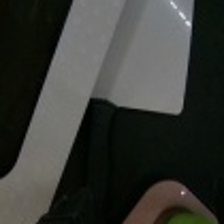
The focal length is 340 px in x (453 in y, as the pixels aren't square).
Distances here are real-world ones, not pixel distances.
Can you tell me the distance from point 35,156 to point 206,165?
10.2cm

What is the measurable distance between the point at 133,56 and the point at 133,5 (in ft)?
0.066

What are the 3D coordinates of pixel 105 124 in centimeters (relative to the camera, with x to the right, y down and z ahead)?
(-0.3, 0.5, 18.0)

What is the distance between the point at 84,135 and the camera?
18.8 centimetres

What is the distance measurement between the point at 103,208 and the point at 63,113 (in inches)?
2.18

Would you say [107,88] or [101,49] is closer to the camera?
[101,49]

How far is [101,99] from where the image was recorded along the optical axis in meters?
0.184

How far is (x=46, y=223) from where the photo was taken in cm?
11.0

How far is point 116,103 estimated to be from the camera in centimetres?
18.8

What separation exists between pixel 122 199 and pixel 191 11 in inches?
3.49

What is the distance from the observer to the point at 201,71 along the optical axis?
7.61 inches

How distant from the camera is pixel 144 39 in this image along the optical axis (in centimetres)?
18.6

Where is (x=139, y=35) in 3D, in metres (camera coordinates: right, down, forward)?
(0.015, -0.031, 0.186)

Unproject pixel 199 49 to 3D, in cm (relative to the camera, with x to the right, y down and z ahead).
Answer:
(5.0, -2.6, 19.2)

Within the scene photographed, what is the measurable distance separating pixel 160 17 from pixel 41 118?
7.8cm

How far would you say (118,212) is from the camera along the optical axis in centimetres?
19.5

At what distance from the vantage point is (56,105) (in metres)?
0.153

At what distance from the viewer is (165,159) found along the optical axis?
196 millimetres

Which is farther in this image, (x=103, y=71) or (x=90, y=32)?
(x=103, y=71)

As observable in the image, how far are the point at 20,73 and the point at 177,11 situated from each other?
88mm
